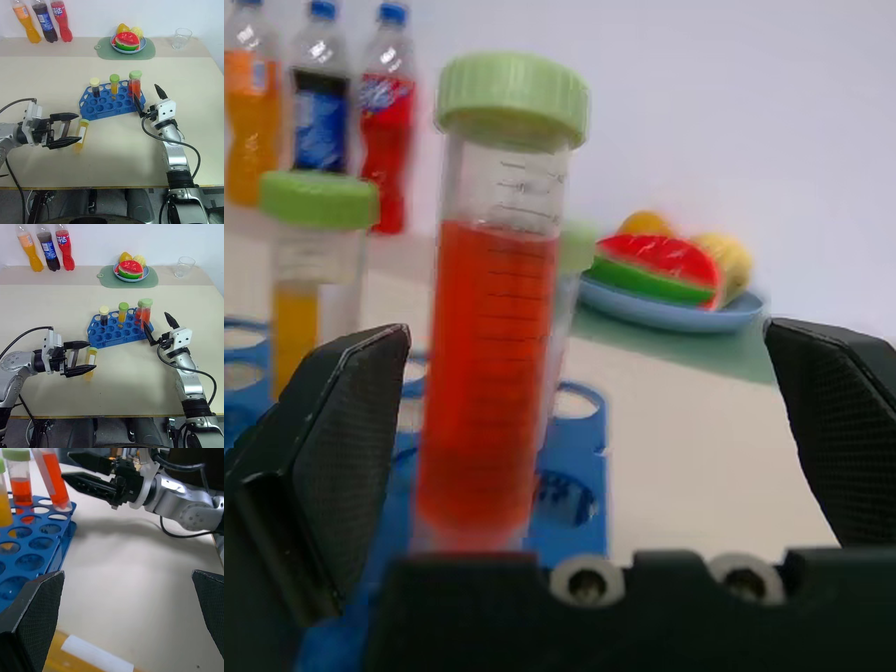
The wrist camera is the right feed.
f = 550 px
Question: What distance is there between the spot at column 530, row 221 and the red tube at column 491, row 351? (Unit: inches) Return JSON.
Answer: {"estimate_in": 1.1}

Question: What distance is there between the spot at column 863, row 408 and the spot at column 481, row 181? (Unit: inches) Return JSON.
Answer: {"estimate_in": 3.2}

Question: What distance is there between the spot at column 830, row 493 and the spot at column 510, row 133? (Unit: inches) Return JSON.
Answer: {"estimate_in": 3.5}

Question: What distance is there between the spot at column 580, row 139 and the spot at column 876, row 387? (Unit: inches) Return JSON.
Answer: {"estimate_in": 3.2}

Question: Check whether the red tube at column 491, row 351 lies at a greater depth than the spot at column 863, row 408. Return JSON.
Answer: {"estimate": true}

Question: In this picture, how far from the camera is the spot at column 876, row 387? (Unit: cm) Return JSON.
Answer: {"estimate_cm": 7.3}

